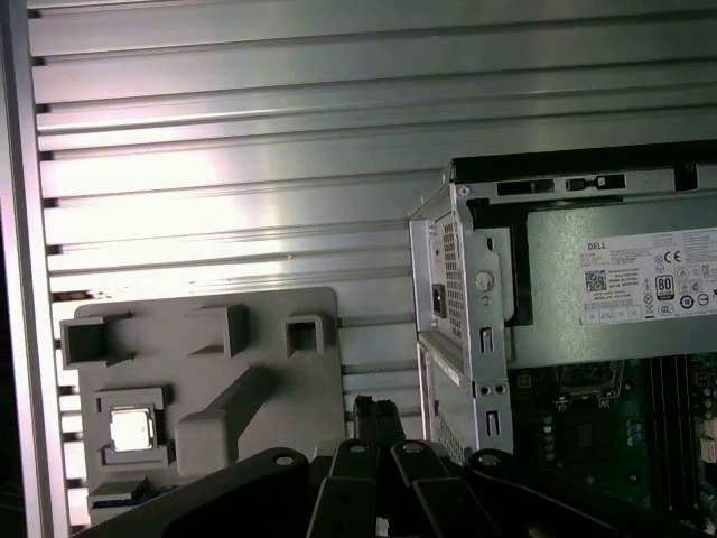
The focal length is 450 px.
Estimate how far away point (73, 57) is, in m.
0.372
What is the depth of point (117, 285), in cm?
37.4
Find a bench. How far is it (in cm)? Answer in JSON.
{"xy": [223, 133], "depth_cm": 37.1}
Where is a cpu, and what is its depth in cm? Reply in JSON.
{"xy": [131, 429], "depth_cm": 35.5}
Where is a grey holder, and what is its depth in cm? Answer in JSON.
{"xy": [259, 337], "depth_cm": 36.8}
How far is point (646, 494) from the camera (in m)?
0.361
